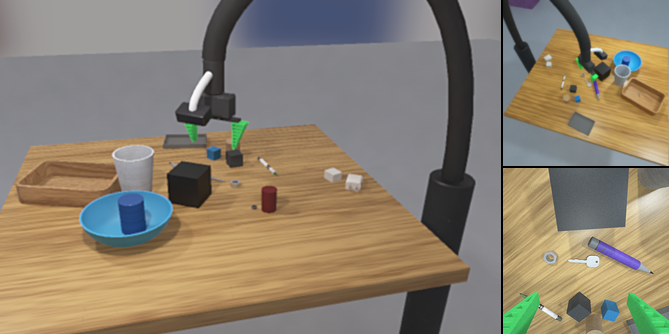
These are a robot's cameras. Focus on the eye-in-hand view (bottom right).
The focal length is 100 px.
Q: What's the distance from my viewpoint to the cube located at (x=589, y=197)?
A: 3.3 inches
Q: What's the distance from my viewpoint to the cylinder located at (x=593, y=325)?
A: 7.5 inches
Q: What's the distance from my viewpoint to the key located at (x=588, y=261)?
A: 6.6 inches
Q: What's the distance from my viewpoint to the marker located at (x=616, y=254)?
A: 5.9 inches
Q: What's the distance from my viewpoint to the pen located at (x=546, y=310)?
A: 7.7 inches
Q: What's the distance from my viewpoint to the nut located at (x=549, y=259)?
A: 6.4 inches
